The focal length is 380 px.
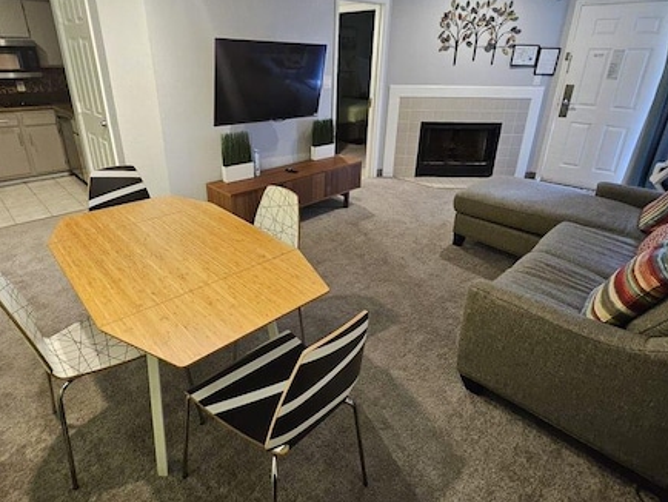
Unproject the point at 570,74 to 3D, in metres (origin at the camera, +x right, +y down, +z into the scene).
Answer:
(2.78, -2.11, 4.43)

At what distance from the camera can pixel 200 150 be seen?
3.22 m

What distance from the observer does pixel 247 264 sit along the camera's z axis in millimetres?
1590

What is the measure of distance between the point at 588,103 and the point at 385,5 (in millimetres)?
2634

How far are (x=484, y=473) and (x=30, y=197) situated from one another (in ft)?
15.8

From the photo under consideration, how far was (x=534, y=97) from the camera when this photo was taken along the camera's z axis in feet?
15.2

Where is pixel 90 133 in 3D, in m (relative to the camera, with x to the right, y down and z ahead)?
(-2.27, -1.11, 3.35)

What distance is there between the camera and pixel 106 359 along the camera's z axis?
1.46 meters

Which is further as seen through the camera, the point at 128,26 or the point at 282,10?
the point at 282,10

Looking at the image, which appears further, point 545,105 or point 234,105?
point 545,105

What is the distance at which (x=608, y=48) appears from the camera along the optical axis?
163 inches

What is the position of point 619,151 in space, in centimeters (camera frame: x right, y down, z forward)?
(326, -118, 442)

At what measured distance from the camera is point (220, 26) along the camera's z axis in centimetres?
296

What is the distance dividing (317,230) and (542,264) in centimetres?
193

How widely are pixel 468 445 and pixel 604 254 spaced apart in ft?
4.63

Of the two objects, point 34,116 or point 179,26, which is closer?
point 179,26

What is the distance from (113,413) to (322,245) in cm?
193

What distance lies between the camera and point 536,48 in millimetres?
4394

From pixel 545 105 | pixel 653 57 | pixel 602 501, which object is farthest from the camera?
pixel 545 105

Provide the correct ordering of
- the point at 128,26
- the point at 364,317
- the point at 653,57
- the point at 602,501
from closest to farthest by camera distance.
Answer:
the point at 364,317 < the point at 602,501 < the point at 128,26 < the point at 653,57

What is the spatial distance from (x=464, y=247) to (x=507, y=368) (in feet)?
5.64

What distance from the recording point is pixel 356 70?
597cm

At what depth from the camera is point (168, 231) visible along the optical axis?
6.09ft
